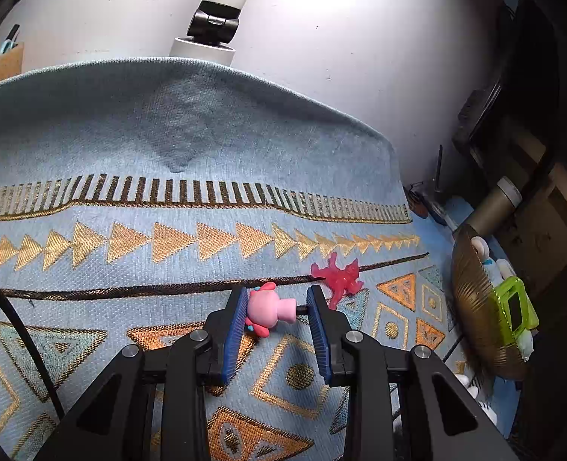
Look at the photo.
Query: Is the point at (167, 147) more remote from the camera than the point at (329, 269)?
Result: no
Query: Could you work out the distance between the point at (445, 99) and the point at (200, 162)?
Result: 43.0 cm
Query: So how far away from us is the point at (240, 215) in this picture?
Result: 15.9 cm
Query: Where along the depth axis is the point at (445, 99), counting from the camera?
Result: 29.5 cm
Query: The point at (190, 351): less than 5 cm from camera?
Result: no
